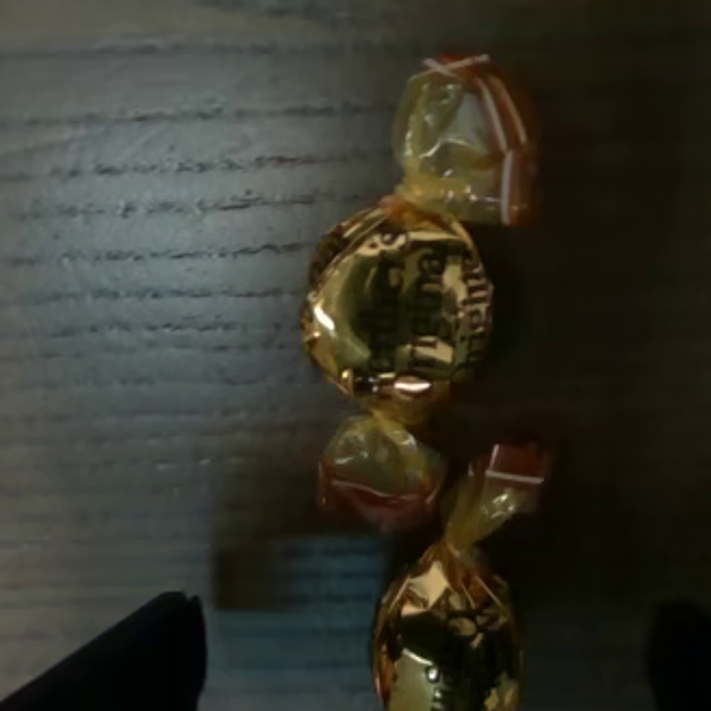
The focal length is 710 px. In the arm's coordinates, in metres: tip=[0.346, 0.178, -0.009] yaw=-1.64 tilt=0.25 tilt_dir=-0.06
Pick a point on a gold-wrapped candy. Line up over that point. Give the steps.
Gold-wrapped candy: at (447, 642)
Going straight down, the gripper lands at: (438, 599)
Error right in the image ~ 0.001 m
Error up in the image ~ 0.003 m
Image right, in the arm's axes = (cos(yaw), sin(yaw)) = (cos(-1.64), sin(-1.64)) = (-0.069, -0.998)
Image up, in the arm's axes = (-sin(yaw), cos(yaw)) = (0.998, -0.069)
Move = error right * image right + error up * image up = 0.001 * (-0.069, -0.998) + 0.003 * (0.998, -0.069) = (0.003, -0.001) m
Goal = tip + move = (0.346, 0.178) + (0.003, -0.001) = (0.349, 0.177) m
Length of the move = sqrt(0.003**2 + (-0.001)**2) = 0.003 m
Lined up before the move (within 0.02 m)? 0.003 < 0.02, so yes
